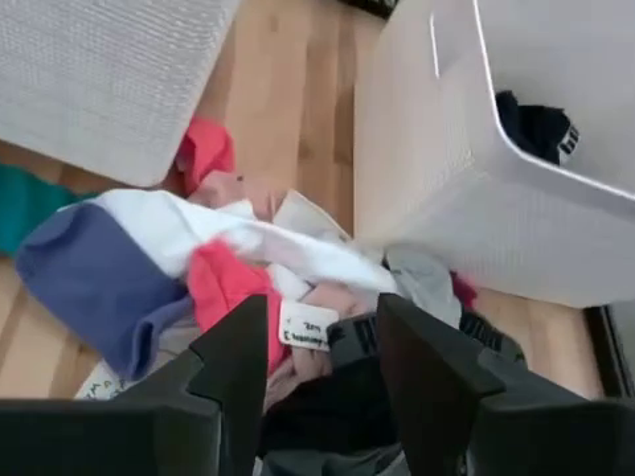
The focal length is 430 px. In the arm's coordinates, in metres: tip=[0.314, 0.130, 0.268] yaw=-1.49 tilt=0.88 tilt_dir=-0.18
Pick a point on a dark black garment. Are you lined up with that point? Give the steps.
Dark black garment: at (334, 418)
Where the gripper would land if lowered vertically: (187, 413)
Error right in the picture ≈ 0.081 m
Error up in the picture ≈ -0.009 m
Picture right, in the arm's axes = (cos(yaw), sin(yaw)) = (cos(-1.49), sin(-1.49)) = (0.081, -0.997)
Picture up, in the arm's axes = (-sin(yaw), cos(yaw)) = (0.997, 0.081)
Move = error right × picture right + error up × picture up = 0.081 × (0.081, -0.997) + (-0.009) × (0.997, 0.081) = (-0.002, -0.081) m
Target = tip + move = (0.314, 0.130) + (-0.002, -0.081) = (0.312, 0.049) m
Length of the move = √((-0.002)² + (-0.081)²) = 0.081 m
Lined up (within 0.02 m)? 0.081 ≥ 0.02, so no
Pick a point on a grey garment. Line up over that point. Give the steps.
Grey garment: at (422, 275)
Where the gripper would land if lowered vertically: (187, 413)
Error right in the picture ≈ 0.174 m
Error up in the picture ≈ 0.107 m
Picture right, in the arm's axes = (cos(yaw), sin(yaw)) = (cos(-1.49), sin(-1.49)) = (0.081, -0.997)
Picture up, in the arm's axes = (-sin(yaw), cos(yaw)) = (0.997, 0.081)
Move = error right × picture right + error up × picture up = 0.174 × (0.081, -0.997) + 0.107 × (0.997, 0.081) = (0.121, -0.165) m
Target = tip + move = (0.314, 0.130) + (0.121, -0.165) = (0.435, -0.035) m
Length of the move = √(0.121² + (-0.165)²) = 0.205 m
Lined up before the move (within 0.02 m)? 0.205 ≥ 0.02, so no
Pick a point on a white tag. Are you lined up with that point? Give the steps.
White tag: at (307, 319)
Where the gripper would land if lowered vertically: (187, 413)
Error right in the picture ≈ 0.078 m
Error up in the picture ≈ 0.066 m
Picture right, in the arm's axes = (cos(yaw), sin(yaw)) = (cos(-1.49), sin(-1.49)) = (0.081, -0.997)
Picture up, in the arm's axes = (-sin(yaw), cos(yaw)) = (0.997, 0.081)
Move = error right × picture right + error up × picture up = 0.078 × (0.081, -0.997) + 0.066 × (0.997, 0.081) = (0.072, -0.072) m
Target = tip + move = (0.314, 0.130) + (0.072, -0.072) = (0.386, 0.058) m
Length of the move = √(0.072² + (-0.072)²) = 0.102 m
Lined up (within 0.02 m)? 0.102 ≥ 0.02, so no
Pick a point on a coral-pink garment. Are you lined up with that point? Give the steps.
Coral-pink garment: at (225, 279)
Where the gripper would land if lowered vertically: (187, 413)
Error right in the picture ≈ 0.012 m
Error up in the picture ≈ 0.091 m
Picture right, in the arm's axes = (cos(yaw), sin(yaw)) = (cos(-1.49), sin(-1.49)) = (0.081, -0.997)
Picture up, in the arm's axes = (-sin(yaw), cos(yaw)) = (0.997, 0.081)
Move = error right × picture right + error up × picture up = 0.012 × (0.081, -0.997) + 0.091 × (0.997, 0.081) = (0.092, -0.005) m
Target = tip + move = (0.314, 0.130) + (0.092, -0.005) = (0.406, 0.125) m
Length of the move = √(0.092² + (-0.005)²) = 0.092 m
Lined up (within 0.02 m)? 0.092 ≥ 0.02, so no
